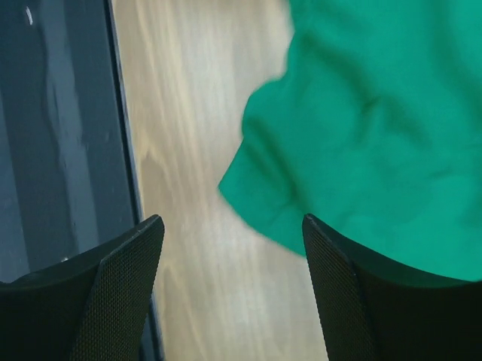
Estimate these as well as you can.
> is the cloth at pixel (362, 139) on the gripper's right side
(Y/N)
Y
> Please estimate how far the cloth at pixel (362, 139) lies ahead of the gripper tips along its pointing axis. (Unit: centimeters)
approx. 9.6 centimeters
